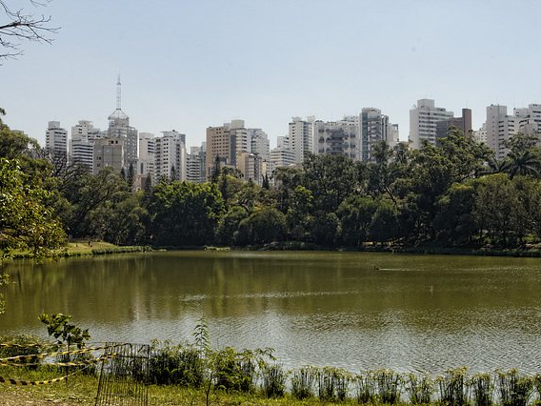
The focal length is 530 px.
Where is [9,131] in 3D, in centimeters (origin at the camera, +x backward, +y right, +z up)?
(-4892, -2417, 656)

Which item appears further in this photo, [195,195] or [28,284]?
[195,195]

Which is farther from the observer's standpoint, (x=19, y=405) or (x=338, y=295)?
(x=338, y=295)

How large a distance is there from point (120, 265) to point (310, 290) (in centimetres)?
2332

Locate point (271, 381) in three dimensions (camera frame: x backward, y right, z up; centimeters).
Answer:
(-995, 3, -336)

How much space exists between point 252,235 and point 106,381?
6480 centimetres

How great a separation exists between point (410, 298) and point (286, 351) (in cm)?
1105

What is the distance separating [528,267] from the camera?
1479 inches

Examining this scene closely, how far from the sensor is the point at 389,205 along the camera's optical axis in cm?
6529

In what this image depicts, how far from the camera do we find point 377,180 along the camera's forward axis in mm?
74161

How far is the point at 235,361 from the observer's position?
10.5 metres

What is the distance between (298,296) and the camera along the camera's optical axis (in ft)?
83.1

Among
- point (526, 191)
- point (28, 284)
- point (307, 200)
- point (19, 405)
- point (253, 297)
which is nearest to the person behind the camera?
point (19, 405)

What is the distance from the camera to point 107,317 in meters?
19.7

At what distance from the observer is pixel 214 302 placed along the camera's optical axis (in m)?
23.5

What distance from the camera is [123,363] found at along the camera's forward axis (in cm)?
1040

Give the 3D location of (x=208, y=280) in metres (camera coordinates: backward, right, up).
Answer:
(-32.66, -3.85, -4.80)

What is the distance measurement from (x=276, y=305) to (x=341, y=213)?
4833cm

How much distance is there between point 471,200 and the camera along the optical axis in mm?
55837

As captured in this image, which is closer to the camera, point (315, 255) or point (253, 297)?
point (253, 297)

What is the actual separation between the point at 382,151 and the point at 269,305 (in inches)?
2211

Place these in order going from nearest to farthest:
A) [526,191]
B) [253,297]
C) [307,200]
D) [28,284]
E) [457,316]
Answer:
[457,316], [253,297], [28,284], [526,191], [307,200]

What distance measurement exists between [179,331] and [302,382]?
8.29 m
